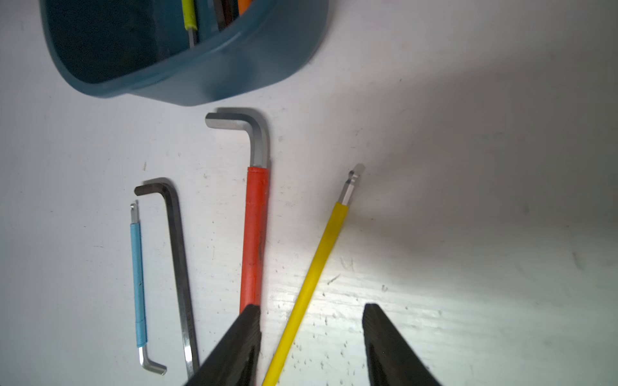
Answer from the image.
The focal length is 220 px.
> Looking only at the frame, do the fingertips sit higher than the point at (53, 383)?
yes
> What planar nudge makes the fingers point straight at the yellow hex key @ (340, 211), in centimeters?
1.8 right, then 1.9 up
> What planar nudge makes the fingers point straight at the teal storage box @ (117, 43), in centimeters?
13.2 left, then 10.6 up
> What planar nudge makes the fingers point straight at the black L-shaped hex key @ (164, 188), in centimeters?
12.3 left, then 0.9 up
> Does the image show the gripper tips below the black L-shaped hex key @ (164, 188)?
yes
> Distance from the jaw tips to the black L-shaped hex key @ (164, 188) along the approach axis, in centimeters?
10.0
